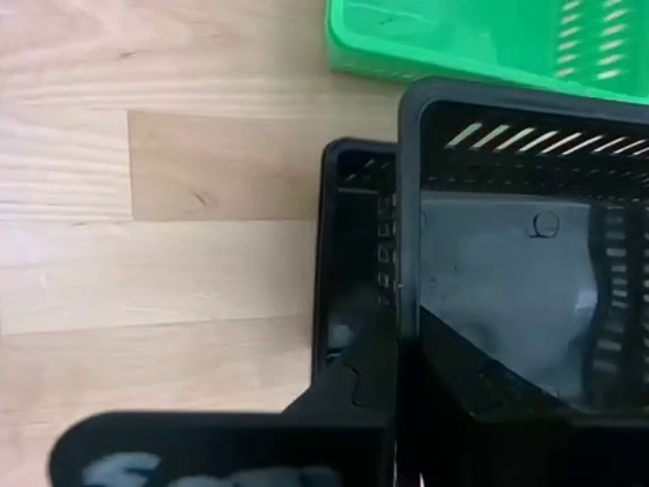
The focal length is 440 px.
Q1. how far apart pixel column 579, row 254 and the black basket near column 568, row 271
A1. 0.3 in.

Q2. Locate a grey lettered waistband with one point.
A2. There isn't a grey lettered waistband in this view.

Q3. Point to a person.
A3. No person in view, so I can't say.

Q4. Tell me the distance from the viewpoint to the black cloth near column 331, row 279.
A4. I can't tell, because I don't see any black cloth.

